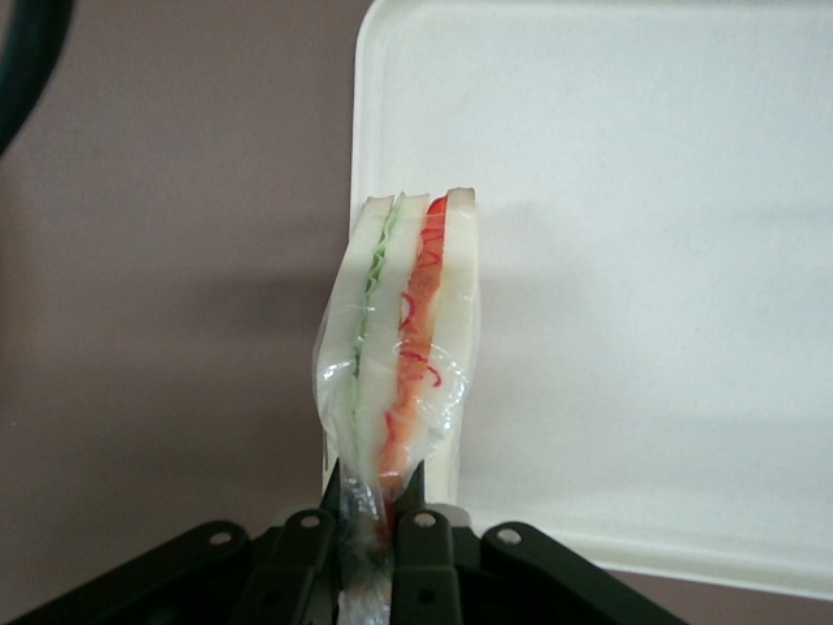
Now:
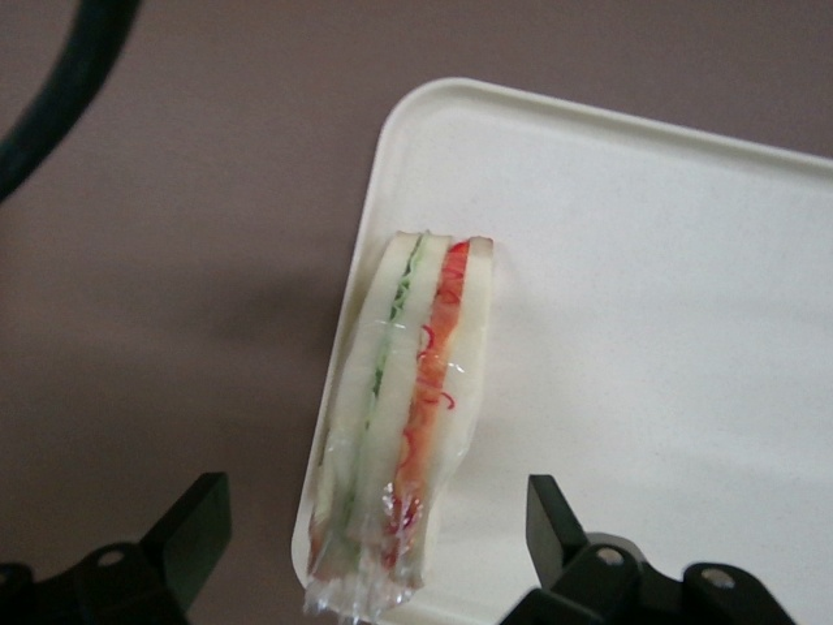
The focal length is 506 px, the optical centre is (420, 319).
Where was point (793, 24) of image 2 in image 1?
out of view
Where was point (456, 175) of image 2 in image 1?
[441, 76]
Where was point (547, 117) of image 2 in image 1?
out of view
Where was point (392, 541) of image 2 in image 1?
moved
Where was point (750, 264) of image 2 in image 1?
[770, 109]
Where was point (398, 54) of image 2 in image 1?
out of view
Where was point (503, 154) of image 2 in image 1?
[485, 44]
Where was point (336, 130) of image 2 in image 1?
[312, 55]
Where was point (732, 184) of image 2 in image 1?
[738, 23]
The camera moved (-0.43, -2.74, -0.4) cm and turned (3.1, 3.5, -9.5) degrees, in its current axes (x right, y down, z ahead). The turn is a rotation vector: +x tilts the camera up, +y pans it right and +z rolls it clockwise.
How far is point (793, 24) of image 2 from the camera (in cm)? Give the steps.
Same point in image 1: out of view, so can't triangulate
Depth by eye ≈ 21.5 cm
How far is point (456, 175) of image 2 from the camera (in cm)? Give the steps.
Same point in image 1: (441, 76)
Lens distortion: small
Corrected for the turn = (441, 76) rotated by (-3.1, -3.5, 9.5) degrees = (447, 113)
Shift in y = 113 − 175 = -62 px
Pixels from centre = 113 − 319 = -206 px
Depth = (focal length × move down − pixels from centre × move ahead) ÷ shift = (506 × (-2.74) − (-206) × (-0.4)) ÷ (-62) = (-1386.44 − 82.4) ÷ (-62) = -1468.84 ÷ (-62) = 23.7 cm
